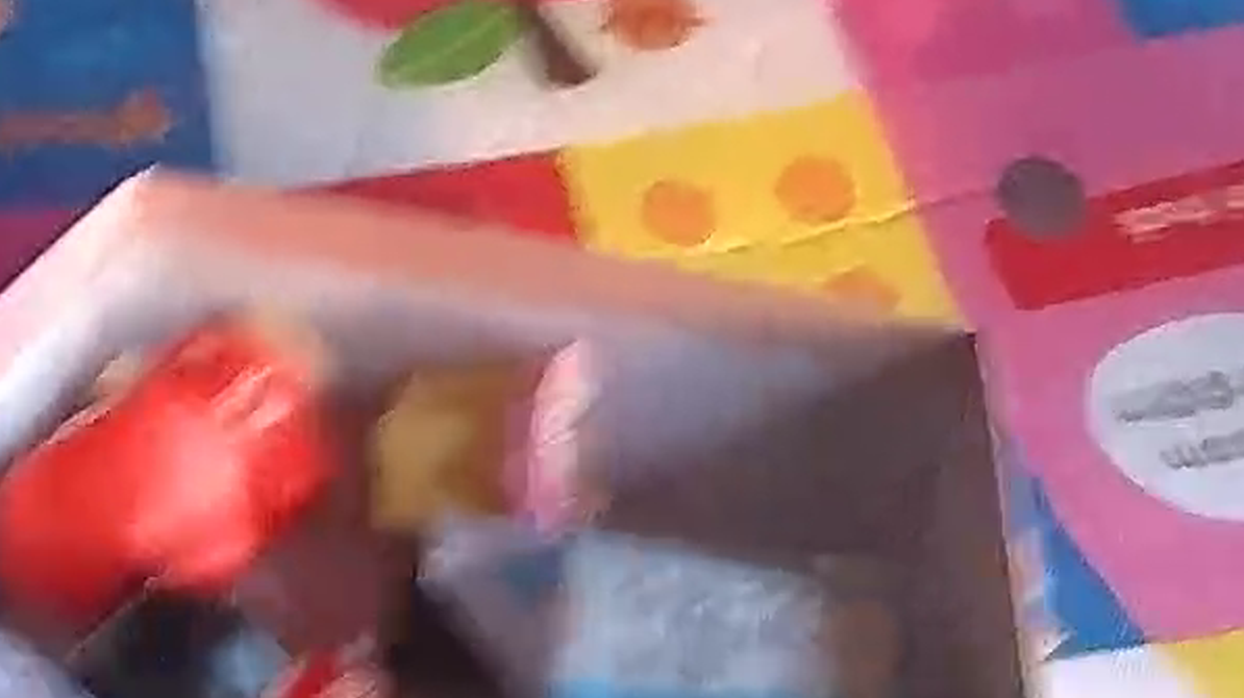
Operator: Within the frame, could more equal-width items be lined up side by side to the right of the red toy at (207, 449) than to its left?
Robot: Yes
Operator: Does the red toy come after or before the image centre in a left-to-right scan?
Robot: Before
